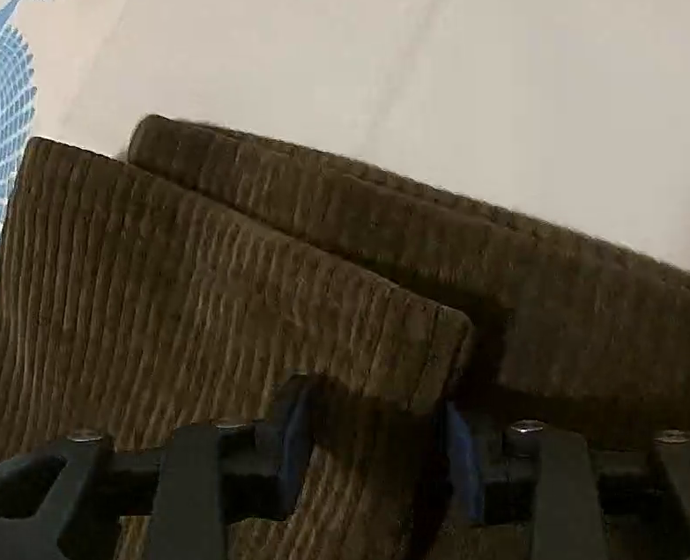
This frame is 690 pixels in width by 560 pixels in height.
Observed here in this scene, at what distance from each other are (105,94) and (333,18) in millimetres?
129

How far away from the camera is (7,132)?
13.39 inches

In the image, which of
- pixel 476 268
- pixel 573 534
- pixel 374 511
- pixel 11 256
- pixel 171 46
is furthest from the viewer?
pixel 171 46

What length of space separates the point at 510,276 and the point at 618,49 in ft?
0.25

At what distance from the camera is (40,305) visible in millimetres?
179

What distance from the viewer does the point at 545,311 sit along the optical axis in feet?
0.48

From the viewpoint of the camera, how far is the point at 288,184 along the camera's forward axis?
0.18 metres

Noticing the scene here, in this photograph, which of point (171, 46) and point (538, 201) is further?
point (171, 46)

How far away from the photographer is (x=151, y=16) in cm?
28.8

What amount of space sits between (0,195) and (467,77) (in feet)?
0.87

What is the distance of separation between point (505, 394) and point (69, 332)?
0.12 m

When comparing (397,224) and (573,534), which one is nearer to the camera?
(573,534)

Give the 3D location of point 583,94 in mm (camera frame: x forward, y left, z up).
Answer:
(169, -66, 51)

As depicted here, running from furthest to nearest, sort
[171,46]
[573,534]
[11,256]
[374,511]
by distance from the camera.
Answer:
[171,46], [11,256], [374,511], [573,534]

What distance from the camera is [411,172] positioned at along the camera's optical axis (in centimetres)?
19.3

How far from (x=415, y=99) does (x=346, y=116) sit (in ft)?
0.08

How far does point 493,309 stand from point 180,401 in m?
0.08

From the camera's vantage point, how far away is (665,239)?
0.15m

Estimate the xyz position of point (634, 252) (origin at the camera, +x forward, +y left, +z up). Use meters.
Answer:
(0.151, -0.071, 0.006)

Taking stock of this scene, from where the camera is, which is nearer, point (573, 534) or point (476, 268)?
point (573, 534)

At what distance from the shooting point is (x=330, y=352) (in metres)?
0.14

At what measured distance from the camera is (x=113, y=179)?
16.9cm

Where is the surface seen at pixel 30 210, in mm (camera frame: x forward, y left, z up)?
(179, 94, 19)
